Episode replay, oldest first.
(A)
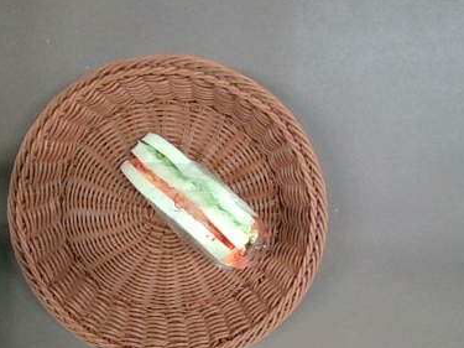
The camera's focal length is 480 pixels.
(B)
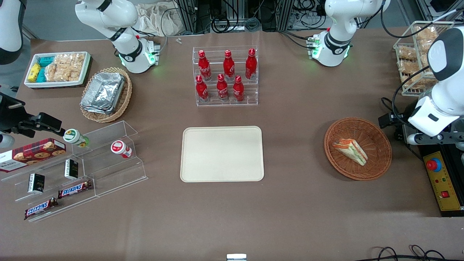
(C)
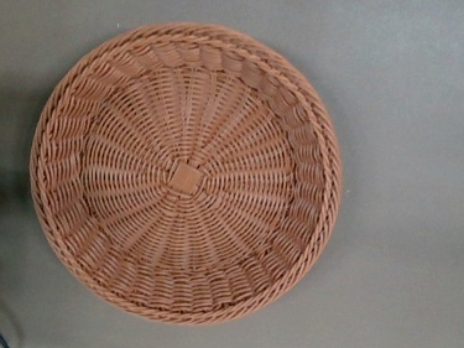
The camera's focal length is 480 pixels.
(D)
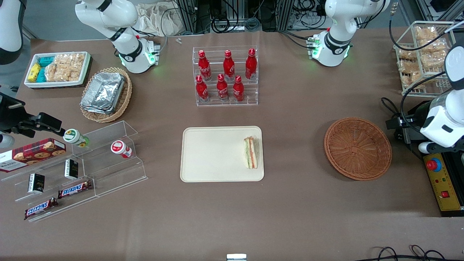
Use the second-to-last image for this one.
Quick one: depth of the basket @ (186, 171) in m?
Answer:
around 0.493 m
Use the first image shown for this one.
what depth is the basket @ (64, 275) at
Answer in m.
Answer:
around 0.466 m
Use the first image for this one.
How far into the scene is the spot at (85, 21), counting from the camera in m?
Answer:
around 0.459 m
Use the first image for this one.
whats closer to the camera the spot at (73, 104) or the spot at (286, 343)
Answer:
the spot at (73, 104)
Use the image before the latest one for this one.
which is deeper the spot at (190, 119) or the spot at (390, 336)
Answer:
the spot at (390, 336)
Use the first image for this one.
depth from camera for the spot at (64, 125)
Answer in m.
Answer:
around 0.433 m
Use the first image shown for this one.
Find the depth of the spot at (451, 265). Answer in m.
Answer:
around 0.511 m
